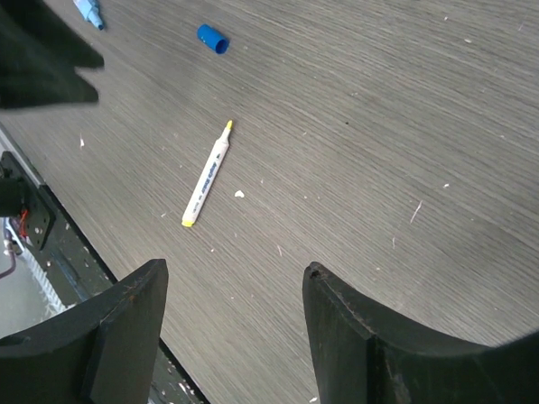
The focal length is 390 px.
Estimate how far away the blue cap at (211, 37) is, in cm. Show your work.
Actual span ≈ 3.3 cm
Opposite edges: (200, 28), (226, 50)
Span in pixels = sqrt((226 - 200)^2 + (50 - 28)^2) = 34 px
Distance = focal length * actual span / span in pixels = 390 * 3.3 / 34 = 37.9 cm
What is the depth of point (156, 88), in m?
0.42
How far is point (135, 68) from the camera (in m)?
0.45
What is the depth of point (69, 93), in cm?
31.2
